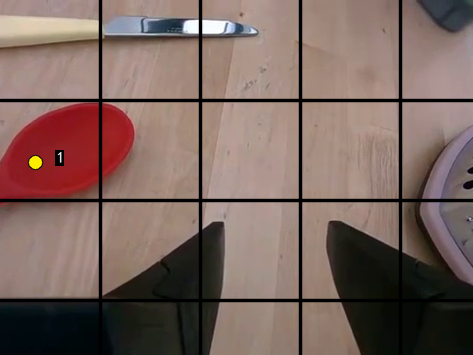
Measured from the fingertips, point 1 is 12cm away.
